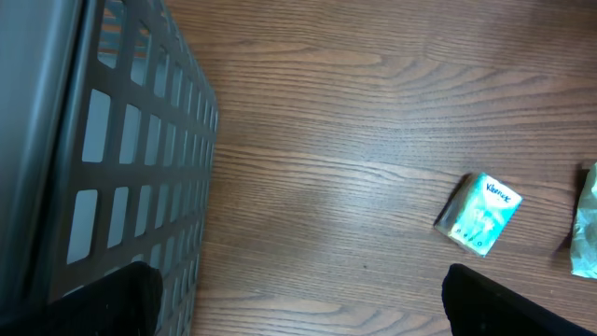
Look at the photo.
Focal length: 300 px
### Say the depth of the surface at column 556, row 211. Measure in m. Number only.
0.332

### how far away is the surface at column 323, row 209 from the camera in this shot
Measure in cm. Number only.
33.9

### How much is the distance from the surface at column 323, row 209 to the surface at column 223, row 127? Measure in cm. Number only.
14.6

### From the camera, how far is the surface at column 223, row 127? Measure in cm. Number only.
34.5

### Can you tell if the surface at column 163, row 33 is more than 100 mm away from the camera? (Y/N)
Y

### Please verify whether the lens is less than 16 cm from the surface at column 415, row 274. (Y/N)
N

